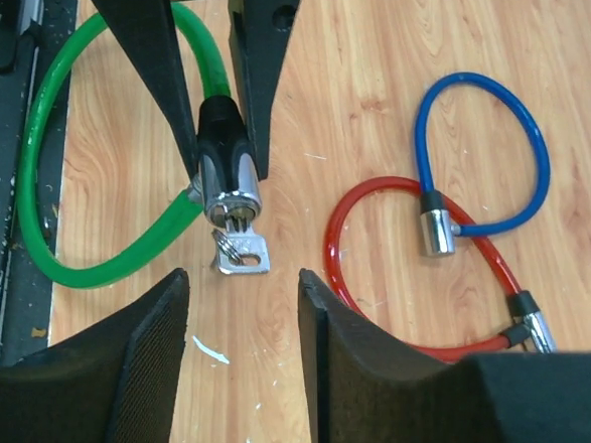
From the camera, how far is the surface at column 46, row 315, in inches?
Approximately 11.1 in.
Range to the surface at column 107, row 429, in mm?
Approximately 73 mm.
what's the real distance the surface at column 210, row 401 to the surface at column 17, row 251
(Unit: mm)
Approximately 172 mm.
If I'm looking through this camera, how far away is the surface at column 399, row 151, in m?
Approximately 0.446 m.
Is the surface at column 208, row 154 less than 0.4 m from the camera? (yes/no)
Yes.
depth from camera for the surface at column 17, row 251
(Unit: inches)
Approximately 11.2 in.
